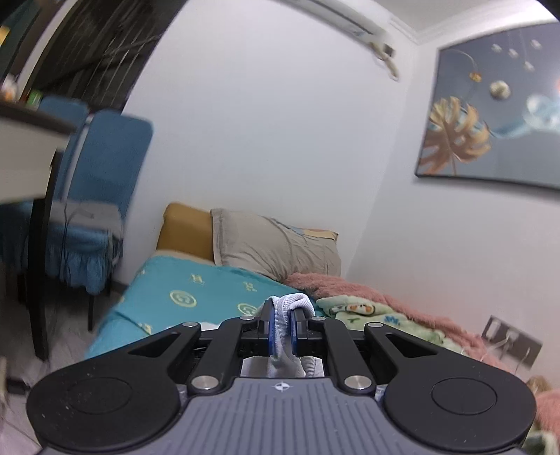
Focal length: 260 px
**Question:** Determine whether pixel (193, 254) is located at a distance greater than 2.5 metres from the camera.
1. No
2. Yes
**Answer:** 1.

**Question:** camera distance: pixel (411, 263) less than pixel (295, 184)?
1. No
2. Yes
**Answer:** 2.

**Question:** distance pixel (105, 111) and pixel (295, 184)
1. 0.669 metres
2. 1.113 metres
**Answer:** 2.

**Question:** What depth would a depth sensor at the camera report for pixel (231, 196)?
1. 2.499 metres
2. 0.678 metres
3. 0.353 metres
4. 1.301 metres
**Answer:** 4.

